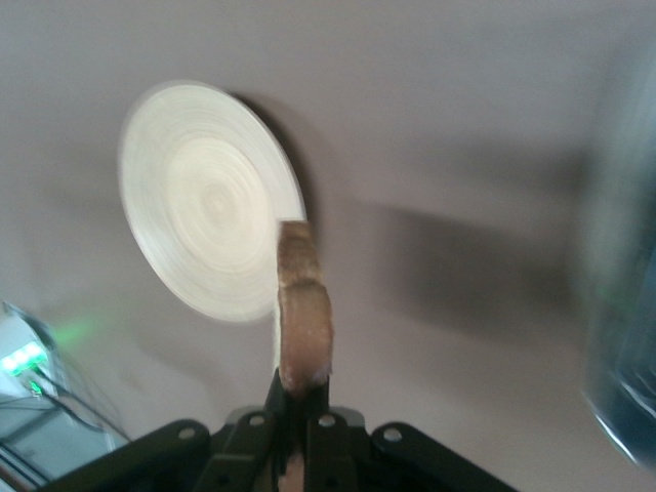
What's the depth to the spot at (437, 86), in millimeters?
362 millimeters
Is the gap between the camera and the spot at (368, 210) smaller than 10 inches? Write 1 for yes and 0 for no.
0
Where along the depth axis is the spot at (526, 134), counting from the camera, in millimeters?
340 millimeters
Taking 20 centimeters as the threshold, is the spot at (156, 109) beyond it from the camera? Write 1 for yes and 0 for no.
1
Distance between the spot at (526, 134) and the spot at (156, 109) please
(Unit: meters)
0.415 meters
